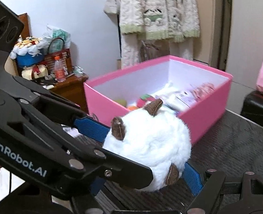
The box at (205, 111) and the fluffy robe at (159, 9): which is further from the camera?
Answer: The fluffy robe.
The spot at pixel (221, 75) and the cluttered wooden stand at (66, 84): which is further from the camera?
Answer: The cluttered wooden stand at (66, 84).
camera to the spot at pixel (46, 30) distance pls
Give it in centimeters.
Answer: Around 113.1 centimeters.
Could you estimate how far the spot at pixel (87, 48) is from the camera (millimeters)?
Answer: Around 1415 millimeters.
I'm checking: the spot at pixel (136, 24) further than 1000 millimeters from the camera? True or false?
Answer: False.
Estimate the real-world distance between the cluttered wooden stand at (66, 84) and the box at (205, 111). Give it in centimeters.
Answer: Around 96.6 centimeters.
